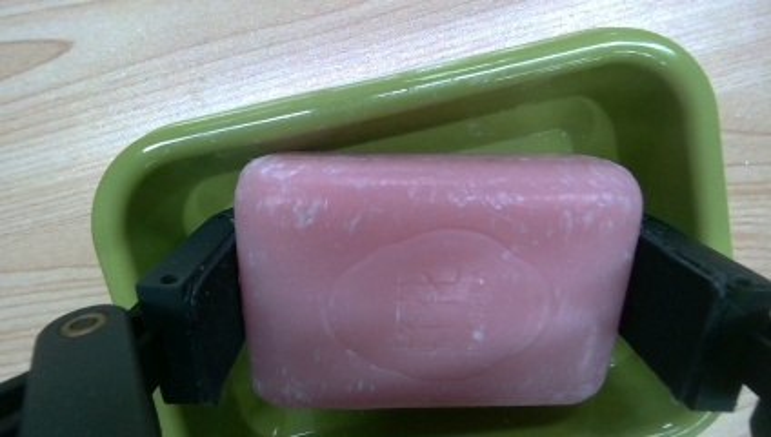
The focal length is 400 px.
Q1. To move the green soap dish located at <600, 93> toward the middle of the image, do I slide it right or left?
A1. Left

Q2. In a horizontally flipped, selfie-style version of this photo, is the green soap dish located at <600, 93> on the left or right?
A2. Left

